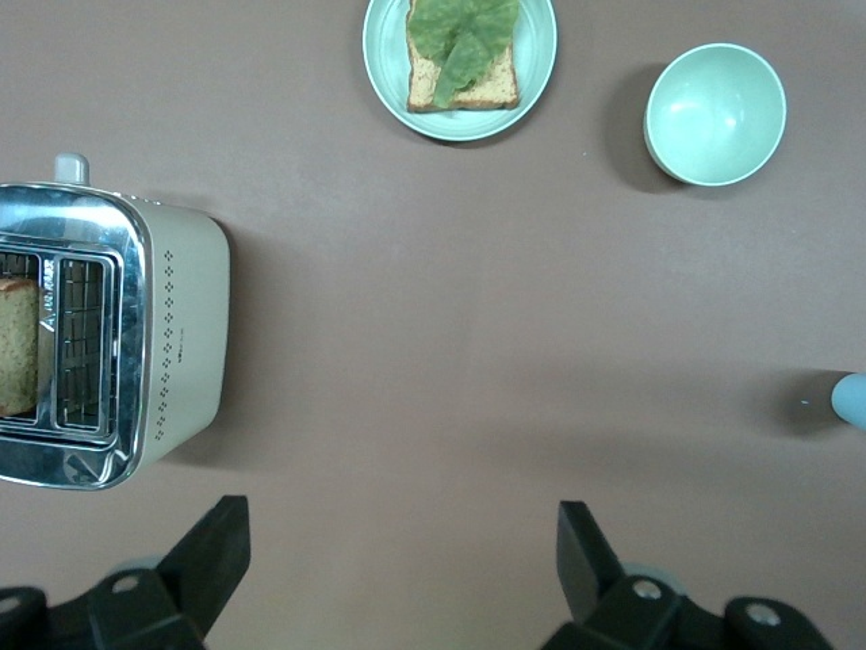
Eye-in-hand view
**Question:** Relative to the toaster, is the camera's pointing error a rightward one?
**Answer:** yes

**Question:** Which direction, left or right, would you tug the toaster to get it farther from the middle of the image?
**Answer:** left

